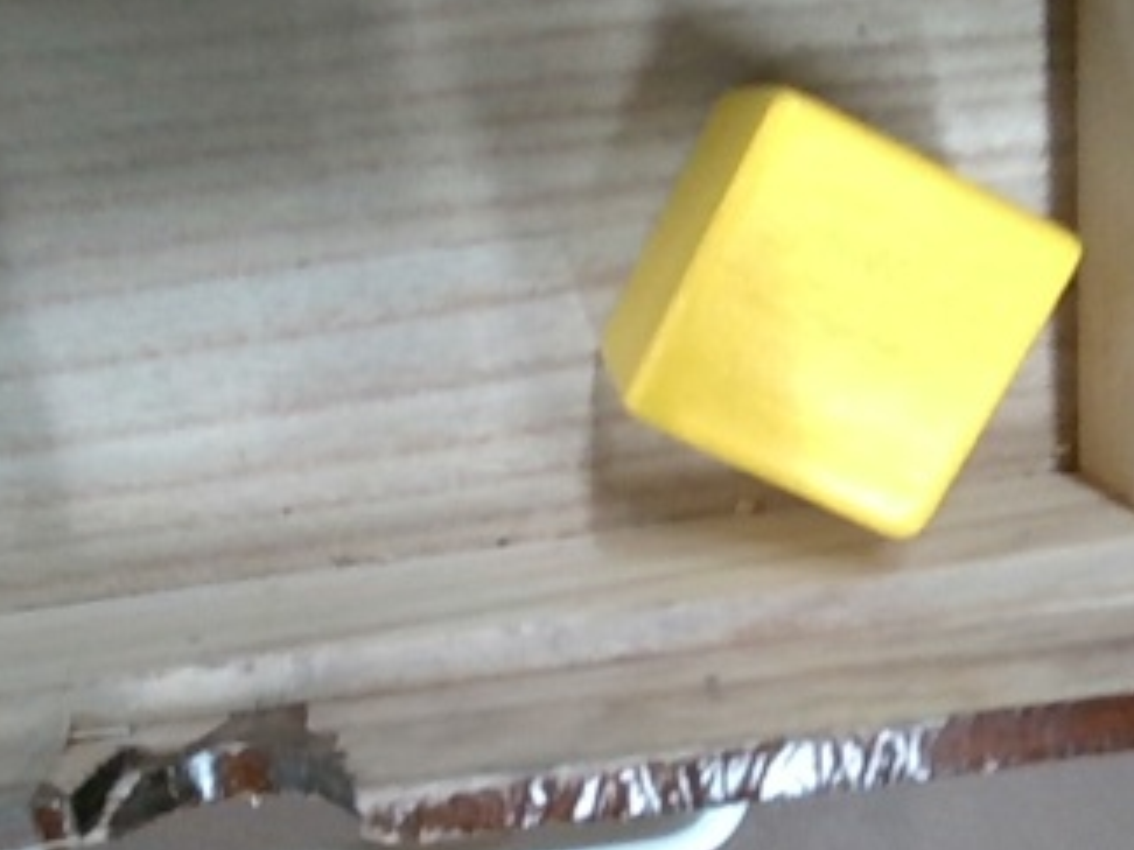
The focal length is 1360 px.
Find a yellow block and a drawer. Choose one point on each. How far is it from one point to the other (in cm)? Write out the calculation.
Yellow block: pixel (834, 302), depth ≈ 18.7 cm
Drawer: pixel (57, 264), depth ≈ 23.0 cm
Gap in the image plane ≈ 12.3 cm
Depth gap = 23.0 − 18.7 = 4.3 cm
Straight-line distance = √(gap in the image plane² + depth gap²) = √(12.3² + 4.3²) = 13.0 cm
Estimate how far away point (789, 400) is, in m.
0.19
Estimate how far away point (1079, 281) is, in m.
0.24
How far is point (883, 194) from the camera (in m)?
0.18
